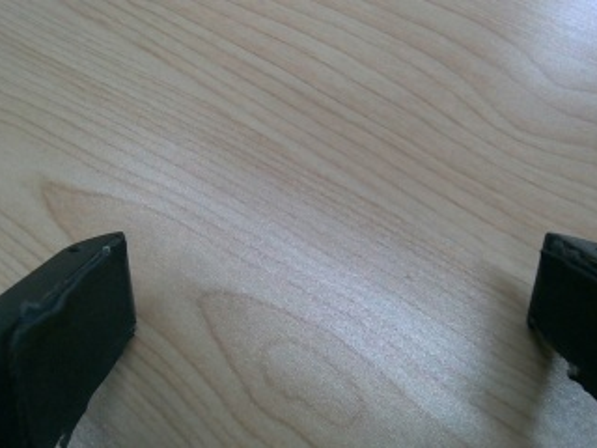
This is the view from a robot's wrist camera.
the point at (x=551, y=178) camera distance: 0.117 meters
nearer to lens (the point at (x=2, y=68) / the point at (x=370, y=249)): The point at (x=370, y=249)
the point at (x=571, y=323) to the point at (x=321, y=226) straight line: 0.059 meters
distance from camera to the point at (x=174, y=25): 0.142 meters
